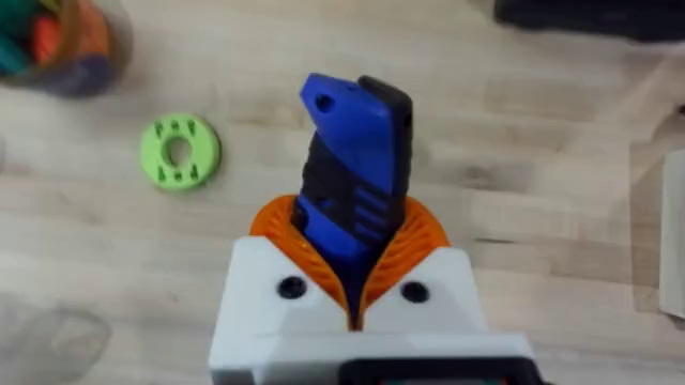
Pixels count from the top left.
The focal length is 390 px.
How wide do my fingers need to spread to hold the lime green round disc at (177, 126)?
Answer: Around 9.1 centimeters.
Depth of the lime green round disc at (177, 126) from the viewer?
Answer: Around 46.3 centimeters.
